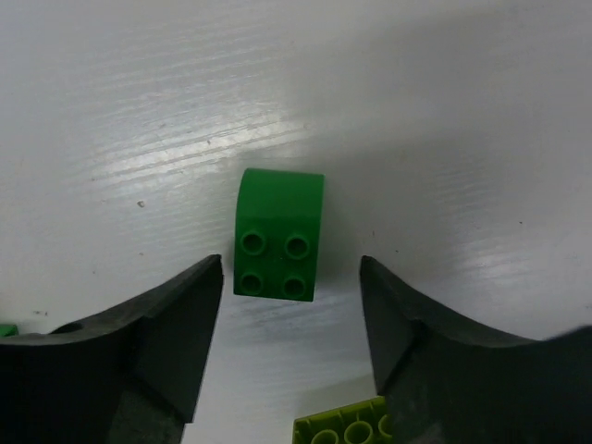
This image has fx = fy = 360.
Could you estimate how far the surface at (284, 143) is from the camera?
A: 0.293 metres
B: 0.206 metres
C: 0.102 metres
D: 0.145 metres
D
Could you estimate how far the surface at (545, 237) is from the camera?
A: 0.149 metres
B: 0.093 metres
A
Could you estimate how far the surface at (292, 32) is from the camera?
A: 0.134 metres
B: 0.017 metres
C: 0.034 metres
D: 0.068 metres
A
Could you estimate how far the surface at (219, 280) is from the camera?
A: 0.234 metres
B: 0.149 metres
C: 0.095 metres
D: 0.367 metres
B
Could you estimate how far the surface at (415, 97) is from the camera?
A: 0.032 metres
B: 0.067 metres
C: 0.016 metres
D: 0.138 metres
D
Could you estimate how far the surface at (29, 205) is from the camera?
A: 0.156 metres
B: 0.691 metres
C: 0.329 metres
D: 1.454 metres
A
Can you estimate how far the surface at (545, 237) is from the surface at (418, 166)?
A: 0.062 metres
B: 0.251 metres
C: 0.125 metres
A
Let me check the distance from the surface at (29, 205) to the surface at (415, 97).
A: 0.168 metres
B: 0.118 metres
A
